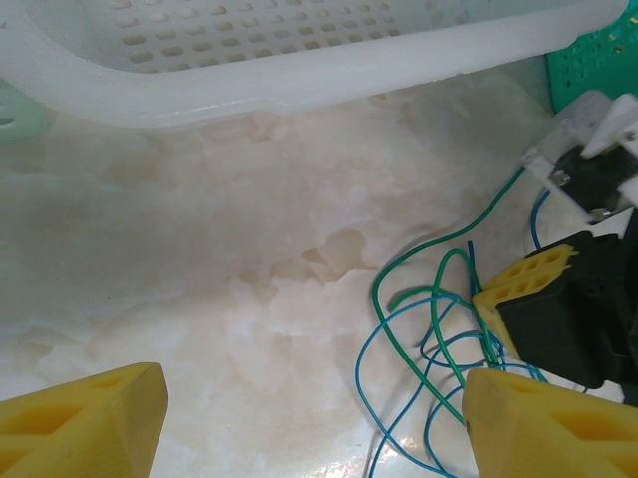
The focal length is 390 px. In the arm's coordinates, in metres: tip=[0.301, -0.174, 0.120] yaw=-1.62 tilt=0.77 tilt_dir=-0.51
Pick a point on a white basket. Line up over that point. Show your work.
White basket: at (299, 70)
Going straight down, the gripper lands at: (227, 356)
Error right in the image ≈ -0.005 m (measured in the arm's xy plane; from this camera angle, the point appears right of the landing spot)
Error up in the image ≈ 0.084 m
Image right, in the arm's axes = (cos(yaw), sin(yaw)) = (cos(-1.62), sin(-1.62)) = (-0.049, -0.999)
Image up, in the arm's axes = (-sin(yaw), cos(yaw)) = (0.999, -0.049)
Move = error right · image right + error up · image up = -0.005 · (-0.049, -0.999) + 0.084 · (0.999, -0.049) = (0.084, 0.001) m
New position = tip + move = (0.301, -0.174) + (0.084, 0.001) = (0.385, -0.173) m
Length of the move = √(0.084² + 0.001²) = 0.084 m
Already lined up (within 0.02 m)? 0.084 ≥ 0.02, so no
